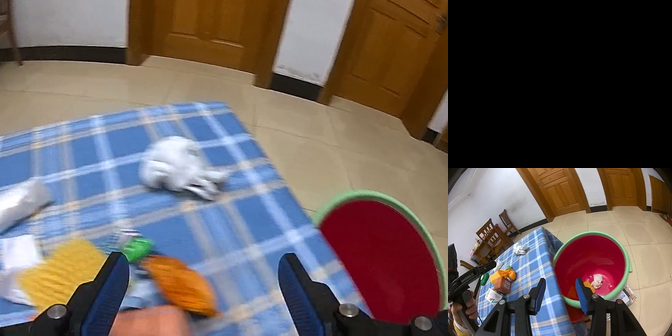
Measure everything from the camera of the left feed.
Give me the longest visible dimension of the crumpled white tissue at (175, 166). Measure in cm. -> About 9.2 centimeters.
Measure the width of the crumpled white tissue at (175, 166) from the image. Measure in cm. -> About 5.3 centimeters.
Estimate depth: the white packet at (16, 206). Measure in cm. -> About 21.5 centimeters.
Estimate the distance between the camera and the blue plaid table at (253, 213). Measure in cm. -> About 27.3 centimeters.
